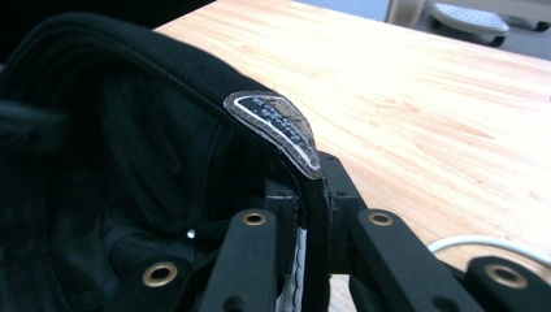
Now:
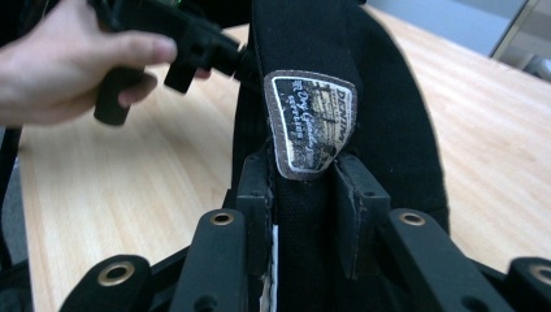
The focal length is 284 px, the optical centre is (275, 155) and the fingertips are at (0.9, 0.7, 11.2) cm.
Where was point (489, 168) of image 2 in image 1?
[378, 131]
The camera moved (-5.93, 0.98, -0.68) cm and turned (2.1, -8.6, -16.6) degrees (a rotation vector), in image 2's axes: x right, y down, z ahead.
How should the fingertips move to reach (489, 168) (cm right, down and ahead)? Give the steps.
Same point in image 1: (378, 131)
Lens distortion: small
Without the rotation = (378, 131) rotated by (-2.1, 8.6, 16.6) degrees = (430, 179)
Parallax in x = 430 - 489 = -59 px
Pixels from centre = 430 - 275 = 155 px
Depth = (focal length · move right - pixels from centre · move ahead) / parallax = (284 · (-5.93) - 155 · (-0.68)) / (-59) = (-1684.12 - (-105.4)) / (-59) = -1578.72 / (-59) = 26.8 cm
Right of the camera ≈ 20.5 cm
Down from the camera ≈ 1.2 cm
Offset = (right, down, depth) - fingertips = (20.5, 1.2, 26.8) - (0.9, 0.7, 11.2) = (19.6, 0.5, 15.6) cm
Between the fingers? no
